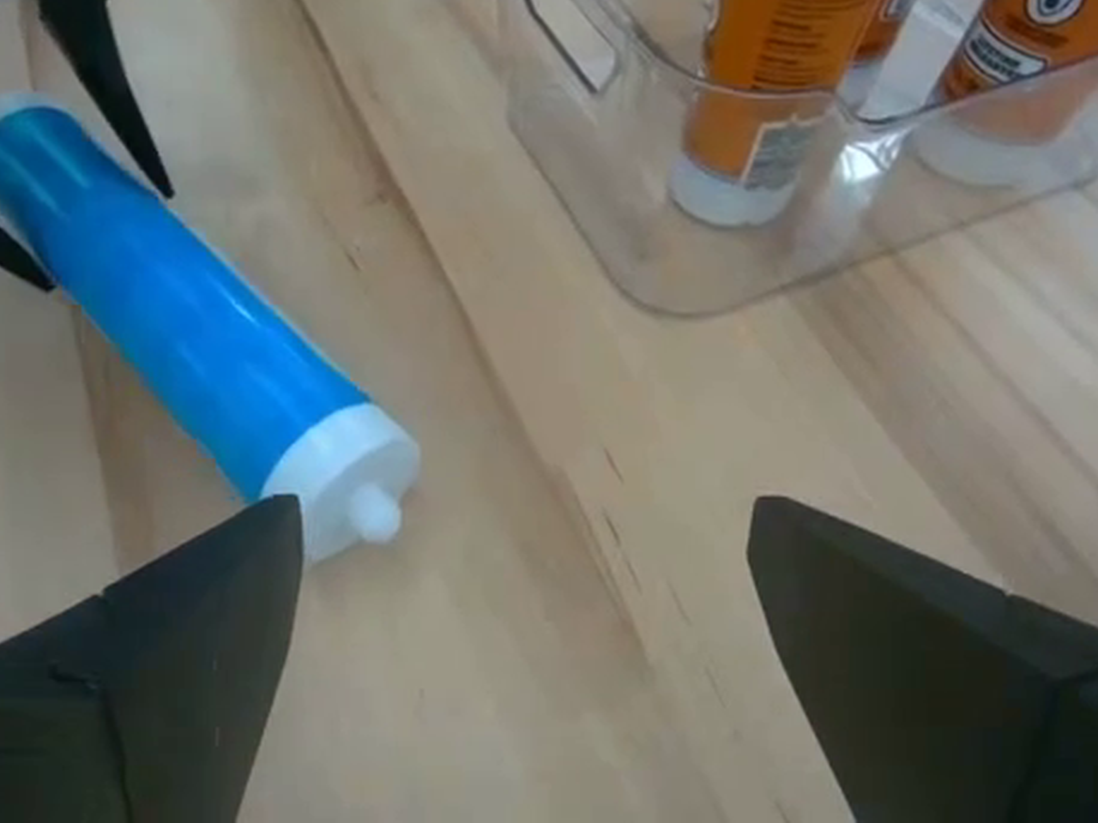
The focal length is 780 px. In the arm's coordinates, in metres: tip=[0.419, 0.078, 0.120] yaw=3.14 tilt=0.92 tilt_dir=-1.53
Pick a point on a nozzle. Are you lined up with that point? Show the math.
Nozzle: pixel (353, 493)
Where the gripper would land, going straight down: (523, 709)
Gap right in the image: about -0.046 m
Gap up in the image: about 0.052 m
Image right, in the arm's axes = (cos(yaw), sin(yaw)) = (cos(3.14), sin(3.14)) = (-1.000, 0.002)
Image up, in the arm's axes = (-sin(yaw), cos(yaw)) = (-0.002, -1.000)
Move = gap right * image right + gap up * image up = -0.046 * (-1.000, 0.002) + 0.052 * (-0.002, -1.000) = (0.046, -0.052) m
Goal = tip + move = (0.419, 0.078) + (0.046, -0.052) = (0.465, 0.026) m
Length of the move = sqrt(0.046^2 + (-0.052)^2) = 0.069 m
Lined up (within 0.02 m)? 0.069 >= 0.02, so no
